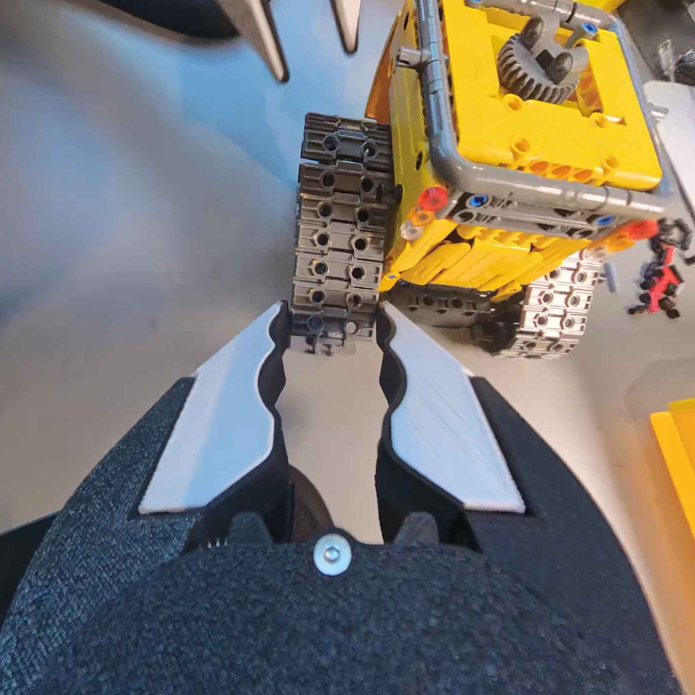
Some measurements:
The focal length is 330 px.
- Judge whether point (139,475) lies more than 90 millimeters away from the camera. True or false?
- false
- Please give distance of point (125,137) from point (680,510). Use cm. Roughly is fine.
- 41 centimeters
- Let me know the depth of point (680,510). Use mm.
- 216 millimeters
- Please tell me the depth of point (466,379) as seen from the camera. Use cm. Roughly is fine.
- 9 centimeters
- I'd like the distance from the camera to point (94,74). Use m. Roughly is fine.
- 0.20 meters
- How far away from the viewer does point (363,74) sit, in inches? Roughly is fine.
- 10 inches
